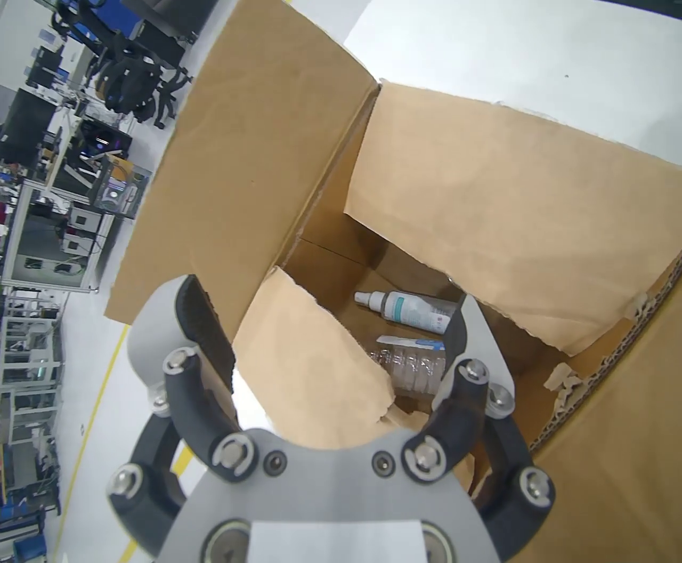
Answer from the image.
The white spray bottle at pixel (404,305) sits 30 cm from the camera.
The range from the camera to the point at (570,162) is 13 cm.
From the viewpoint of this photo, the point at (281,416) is 22 cm away.
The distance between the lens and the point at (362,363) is 18 cm.
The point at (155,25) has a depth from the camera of 232 cm.
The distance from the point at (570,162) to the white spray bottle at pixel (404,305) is 20 cm.
